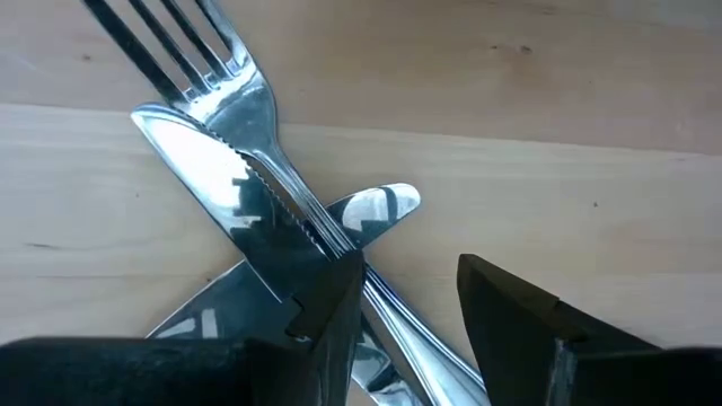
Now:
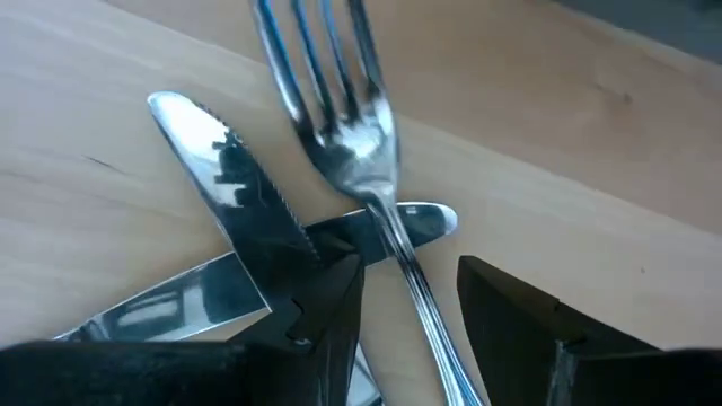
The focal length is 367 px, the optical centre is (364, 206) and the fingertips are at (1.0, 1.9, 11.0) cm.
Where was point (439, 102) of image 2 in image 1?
[344, 102]
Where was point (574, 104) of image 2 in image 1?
[476, 68]
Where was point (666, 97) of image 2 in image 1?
[563, 37]
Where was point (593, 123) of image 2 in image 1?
[502, 81]
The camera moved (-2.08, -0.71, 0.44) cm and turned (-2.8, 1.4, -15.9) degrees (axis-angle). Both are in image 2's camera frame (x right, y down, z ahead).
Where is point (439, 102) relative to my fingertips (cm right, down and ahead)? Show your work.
In image 1: (344, 102)
Lens distortion: small
Corrected for the turn = (344, 102) rotated by (2.8, -1.4, 15.9) degrees = (367, 80)
Disparity in x = 367 − 439 = -72 px
Pixels from centre = 367 − 364 = 3 px
Depth = (focal length × move right − pixels from centre × move ahead) ÷ disparity = (367 × (-2.08) − 3 × 0.44) ÷ (-72) = (-763.36 − 1.32) ÷ (-72) = -764.68 ÷ (-72) = 10.6 cm
Right of the camera = (x − centre x) × depth ÷ focal length = (439 − 364) × 10.6 ÷ 367 = 2.2 cm
Down from the camera = (y − centre y) × depth ÷ focal length = (102 − 206) × 10.6 ÷ 367 = -3.0 cm
Offset = (right, down, depth) − fingertips = (2.2, -3.0, 10.6) − (1.0, 1.9, 11.0) = (1.2, -4.9, -0.4) cm
Between the fingers? no
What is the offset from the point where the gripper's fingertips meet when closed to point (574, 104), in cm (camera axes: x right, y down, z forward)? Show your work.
In image 1: (476, 68)
Lens distortion: small
Corrected for the turn = (476, 68) rotated by (2.8, -1.4, 15.9) degrees = (504, 84)
Disparity in x = 504 − 574 = -70 px
Pixels from centre = 504 − 364 = 140 px
Depth = (focal length × move right − pixels from centre × move ahead) ÷ disparity = (367 × (-2.08) − 140 × 0.44) ÷ (-70) = (-763.36 − 61.6) ÷ (-70) = -824.96 ÷ (-70) = 11.8 cm
Right of the camera = (x − centre x) × depth ÷ focal length = (574 − 364) × 11.8 ÷ 367 = 6.8 cm
Down from the camera = (y − centre y) × depth ÷ focal length = (104 − 206) × 11.8 ÷ 367 = -3.3 cm
Offset = (right, down, depth) − fingertips = (6.8, -3.3, 11.8) − (1.0, 1.9, 11.0) = (5.8, -5.2, 0.8) cm
Between the fingers? no
